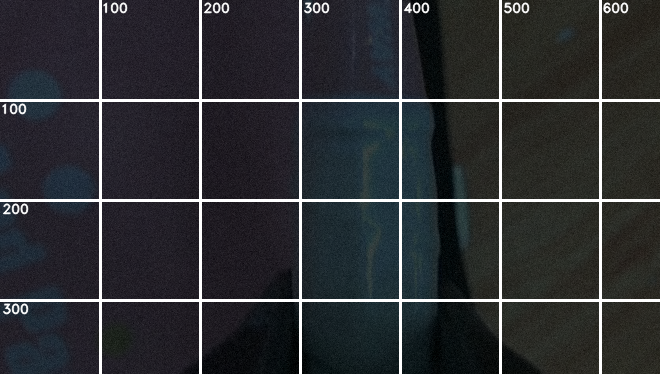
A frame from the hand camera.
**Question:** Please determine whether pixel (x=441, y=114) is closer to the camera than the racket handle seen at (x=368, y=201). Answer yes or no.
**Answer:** no

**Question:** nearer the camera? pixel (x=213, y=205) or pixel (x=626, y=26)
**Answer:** pixel (x=213, y=205)

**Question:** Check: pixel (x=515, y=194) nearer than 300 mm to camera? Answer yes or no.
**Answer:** yes

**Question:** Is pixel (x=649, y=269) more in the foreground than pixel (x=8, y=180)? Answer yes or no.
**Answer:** no

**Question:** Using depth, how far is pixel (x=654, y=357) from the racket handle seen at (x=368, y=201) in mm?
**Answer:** 176

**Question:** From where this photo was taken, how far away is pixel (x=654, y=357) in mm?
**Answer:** 238

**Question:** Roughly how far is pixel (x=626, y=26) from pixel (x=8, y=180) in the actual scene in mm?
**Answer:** 197

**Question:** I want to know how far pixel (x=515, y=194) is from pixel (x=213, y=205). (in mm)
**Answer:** 104

